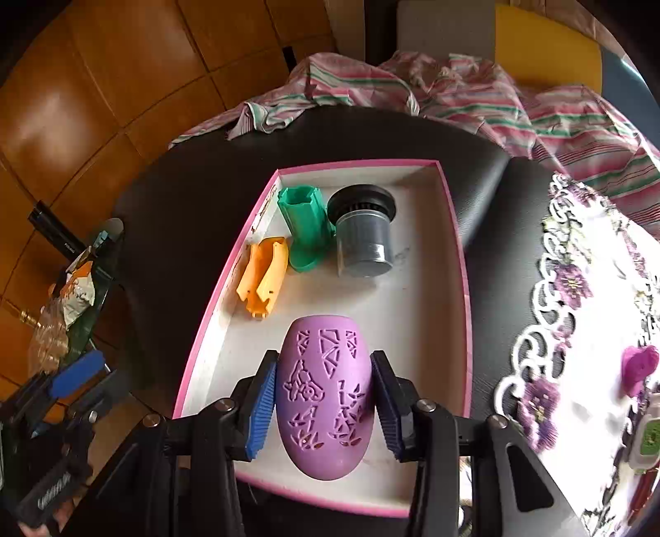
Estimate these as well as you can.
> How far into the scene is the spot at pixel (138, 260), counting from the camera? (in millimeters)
Roughly 325 millimeters from the viewpoint.
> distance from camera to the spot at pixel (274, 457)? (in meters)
I'd estimate 0.148 meters.
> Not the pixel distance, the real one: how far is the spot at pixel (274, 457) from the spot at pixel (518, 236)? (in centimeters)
That's roughly 29.1 centimeters.
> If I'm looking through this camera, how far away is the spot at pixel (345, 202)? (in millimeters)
189 millimeters or so.
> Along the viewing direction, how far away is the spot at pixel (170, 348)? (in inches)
Close to 8.8 inches.
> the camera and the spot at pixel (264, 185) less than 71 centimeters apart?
Yes
